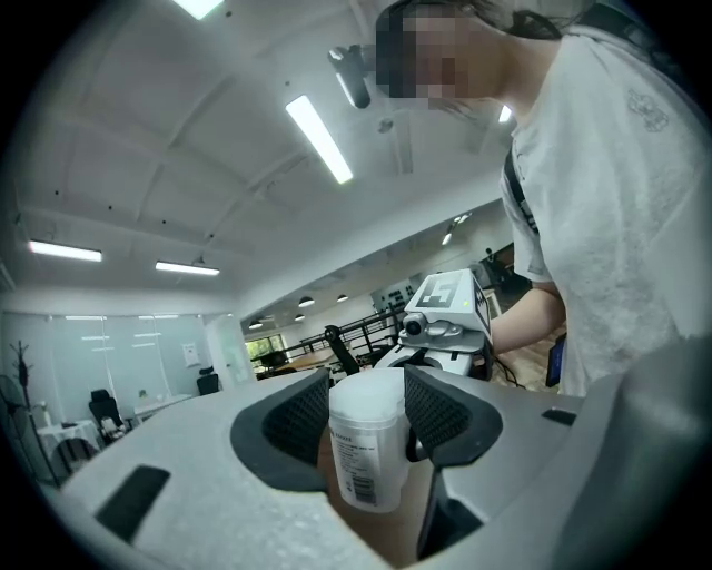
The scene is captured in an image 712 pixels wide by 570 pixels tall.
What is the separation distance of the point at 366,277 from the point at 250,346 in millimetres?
4405

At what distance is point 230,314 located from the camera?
3.802 metres

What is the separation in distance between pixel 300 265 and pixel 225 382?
3.761m

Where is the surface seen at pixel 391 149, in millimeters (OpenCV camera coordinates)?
(525, -2459, 2543)

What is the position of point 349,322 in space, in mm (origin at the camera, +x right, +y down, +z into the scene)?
(-357, 1097, 4888)

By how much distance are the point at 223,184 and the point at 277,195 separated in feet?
3.382

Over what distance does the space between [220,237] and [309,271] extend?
86.30 inches

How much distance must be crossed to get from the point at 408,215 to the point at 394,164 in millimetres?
1091

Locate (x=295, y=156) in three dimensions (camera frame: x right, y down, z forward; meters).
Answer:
(-1.079, -2.092, 2.231)

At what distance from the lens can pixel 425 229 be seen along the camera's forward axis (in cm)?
308.1

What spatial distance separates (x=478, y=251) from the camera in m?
4.252

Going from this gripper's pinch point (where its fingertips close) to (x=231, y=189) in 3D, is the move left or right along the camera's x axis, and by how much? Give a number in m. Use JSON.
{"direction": "left", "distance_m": 2.150}

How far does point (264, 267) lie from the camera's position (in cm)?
387.2

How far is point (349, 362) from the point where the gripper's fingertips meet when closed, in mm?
1688

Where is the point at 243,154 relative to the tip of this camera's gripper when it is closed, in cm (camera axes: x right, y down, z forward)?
(-175.0, -197.8, 167.4)

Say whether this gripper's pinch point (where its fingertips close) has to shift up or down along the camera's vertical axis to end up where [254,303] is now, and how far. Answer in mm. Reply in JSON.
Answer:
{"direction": "down", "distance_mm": 415}

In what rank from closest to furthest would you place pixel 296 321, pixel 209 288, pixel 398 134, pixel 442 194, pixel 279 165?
1. pixel 398 134
2. pixel 279 165
3. pixel 442 194
4. pixel 209 288
5. pixel 296 321

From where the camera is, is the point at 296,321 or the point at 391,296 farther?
the point at 296,321

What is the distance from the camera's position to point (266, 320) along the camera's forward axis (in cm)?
501.8

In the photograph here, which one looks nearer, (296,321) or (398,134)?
(398,134)

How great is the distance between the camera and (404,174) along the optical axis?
3001 millimetres

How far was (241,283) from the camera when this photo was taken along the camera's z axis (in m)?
4.036

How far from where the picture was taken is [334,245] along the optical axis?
11.334 feet

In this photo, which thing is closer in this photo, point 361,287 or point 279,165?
point 279,165

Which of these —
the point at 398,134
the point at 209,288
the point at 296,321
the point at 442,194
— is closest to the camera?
the point at 398,134

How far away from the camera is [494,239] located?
415.7 cm

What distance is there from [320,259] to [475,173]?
3909 mm
